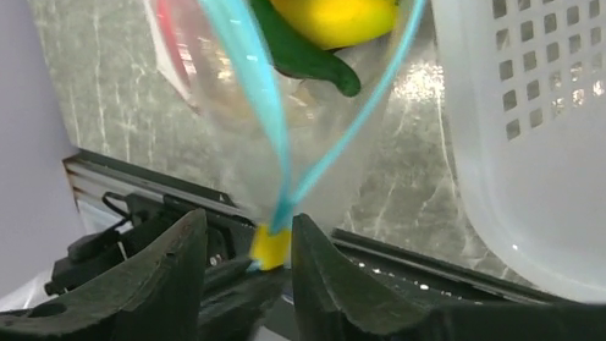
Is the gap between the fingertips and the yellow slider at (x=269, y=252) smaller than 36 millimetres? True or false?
True
